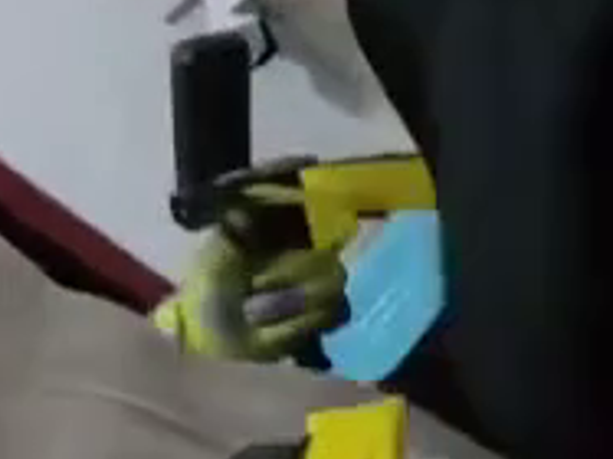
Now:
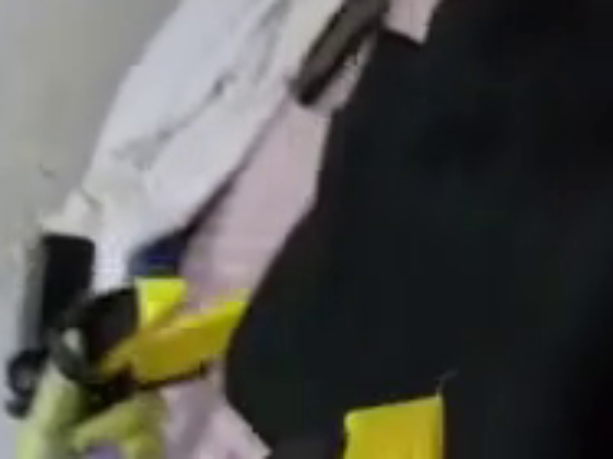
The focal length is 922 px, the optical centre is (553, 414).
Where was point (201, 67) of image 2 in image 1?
out of view
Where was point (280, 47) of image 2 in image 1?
out of view
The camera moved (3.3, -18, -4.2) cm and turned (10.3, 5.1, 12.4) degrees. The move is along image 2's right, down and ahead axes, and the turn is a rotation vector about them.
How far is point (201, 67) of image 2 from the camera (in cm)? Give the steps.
Match in image 1: out of view, so can't triangulate
Depth ≈ 103.0 cm
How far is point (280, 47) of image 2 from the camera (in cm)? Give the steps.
Match in image 1: out of view, so can't triangulate
Depth ≈ 100.0 cm
